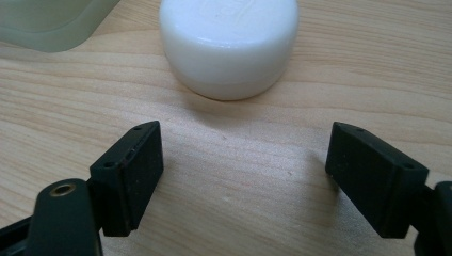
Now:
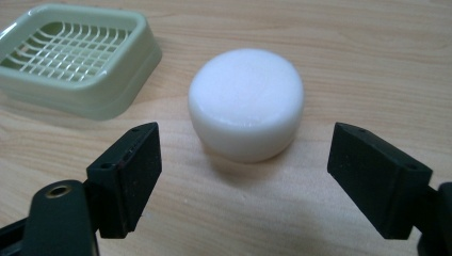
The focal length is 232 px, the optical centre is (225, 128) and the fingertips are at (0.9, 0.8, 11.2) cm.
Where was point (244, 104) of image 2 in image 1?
[228, 21]
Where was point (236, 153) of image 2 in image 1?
[216, 82]
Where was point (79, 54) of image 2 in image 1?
out of view
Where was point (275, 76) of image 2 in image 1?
out of view
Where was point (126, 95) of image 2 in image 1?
[83, 23]
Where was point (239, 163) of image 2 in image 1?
[218, 102]
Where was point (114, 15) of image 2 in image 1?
out of view
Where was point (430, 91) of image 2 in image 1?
[426, 37]
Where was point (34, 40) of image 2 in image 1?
out of view
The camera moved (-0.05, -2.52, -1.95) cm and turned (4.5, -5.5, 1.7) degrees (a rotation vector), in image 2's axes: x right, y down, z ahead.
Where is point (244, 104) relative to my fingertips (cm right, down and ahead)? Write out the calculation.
Match in image 1: (228, 21)
Lens distortion: small
Without the rotation = (228, 21) rotated by (-4.5, 5.5, -1.7) degrees = (247, 42)
Shift in y = 42 − 104 = -62 px
Pixels from centre = 42 − 128 = -86 px
Depth = (focal length × move down − pixels from centre × move ahead) / shift = (232 × (-2.52) − (-86) × (-1.95)) / (-62) = (-584.64 − 167.7) / (-62) = -752.34 / (-62) = 12.1 cm
Right of the camera = (x − centre x) × depth / focal length = (244 − 225) × 12.1 / 232 = 1.0 cm
Down from the camera = (y − centre y) × depth / focal length = (104 − 128) × 12.1 / 232 = -1.3 cm
Offset = (right, down, depth) − fingertips = (1.0, -1.3, 12.1) − (0.9, 0.8, 11.2) = (0.1, -2.1, 0.9) cm
Between the fingers? maybe
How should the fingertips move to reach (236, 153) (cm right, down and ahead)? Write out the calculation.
Match in image 1: (216, 82)
Lens distortion: small
Without the rotation = (216, 82) rotated by (-4.5, 5.5, -1.7) degrees = (237, 101)
Shift in y = 101 − 153 = -52 px
Pixels from centre = 101 − 128 = -27 px
Depth = (focal length × move down − pixels from centre × move ahead) / shift = (232 × (-2.52) − (-27) × (-1.95)) / (-52) = (-584.64 − 52.65) / (-52) = -637.29 / (-52) = 12.3 cm
Right of the camera = (x − centre x) × depth / focal length = (236 − 225) × 12.3 / 232 = 0.6 cm
Down from the camera = (y − centre y) × depth / focal length = (153 − 128) × 12.3 / 232 = 1.3 cm
Offset = (right, down, depth) − fingertips = (0.6, 1.3, 12.3) − (0.9, 0.8, 11.2) = (-0.3, 0.5, 1.1) cm
Between the fingers? maybe
